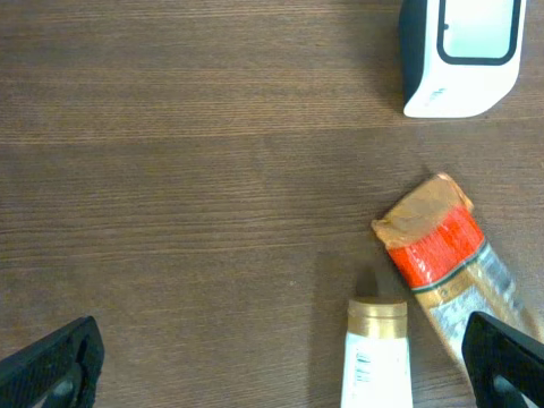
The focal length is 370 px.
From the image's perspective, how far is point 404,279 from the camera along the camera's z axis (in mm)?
339

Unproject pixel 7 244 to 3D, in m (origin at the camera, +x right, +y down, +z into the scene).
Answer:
(-0.220, 0.034, 0.312)

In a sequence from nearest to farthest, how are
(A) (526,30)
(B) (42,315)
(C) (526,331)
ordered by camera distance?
(B) (42,315), (C) (526,331), (A) (526,30)

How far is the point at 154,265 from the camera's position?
0.32 m

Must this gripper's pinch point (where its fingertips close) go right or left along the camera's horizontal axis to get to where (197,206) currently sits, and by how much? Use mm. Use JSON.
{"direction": "left", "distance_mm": 69}

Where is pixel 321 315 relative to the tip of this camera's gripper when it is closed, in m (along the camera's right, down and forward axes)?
(0.042, 0.066, 0.232)

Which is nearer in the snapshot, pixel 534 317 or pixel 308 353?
pixel 308 353

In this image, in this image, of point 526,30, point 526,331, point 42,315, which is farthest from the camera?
point 526,30

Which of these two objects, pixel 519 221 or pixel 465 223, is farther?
pixel 519 221

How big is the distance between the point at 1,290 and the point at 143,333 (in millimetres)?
120

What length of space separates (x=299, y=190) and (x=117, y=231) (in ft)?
0.54

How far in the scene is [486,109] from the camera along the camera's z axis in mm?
349

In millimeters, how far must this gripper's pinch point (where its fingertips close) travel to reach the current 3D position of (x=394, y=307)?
227

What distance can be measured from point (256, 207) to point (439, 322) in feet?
0.62

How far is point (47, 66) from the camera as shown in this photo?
33.7 cm

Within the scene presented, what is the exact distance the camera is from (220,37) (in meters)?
0.36

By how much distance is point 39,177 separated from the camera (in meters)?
0.32

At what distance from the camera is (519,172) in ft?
1.20

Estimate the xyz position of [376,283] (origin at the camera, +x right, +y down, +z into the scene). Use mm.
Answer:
(97, 74, 336)

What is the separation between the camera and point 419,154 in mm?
358

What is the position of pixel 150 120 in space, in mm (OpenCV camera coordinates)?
(-110, -76, 338)

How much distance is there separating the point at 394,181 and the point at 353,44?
0.477ft

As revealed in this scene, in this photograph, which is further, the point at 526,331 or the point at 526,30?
the point at 526,30

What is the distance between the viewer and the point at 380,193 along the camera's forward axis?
1.145 ft

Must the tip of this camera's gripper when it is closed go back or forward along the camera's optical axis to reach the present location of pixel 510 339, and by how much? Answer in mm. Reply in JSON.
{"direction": "back", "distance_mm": 21}

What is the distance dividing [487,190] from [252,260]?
245 mm
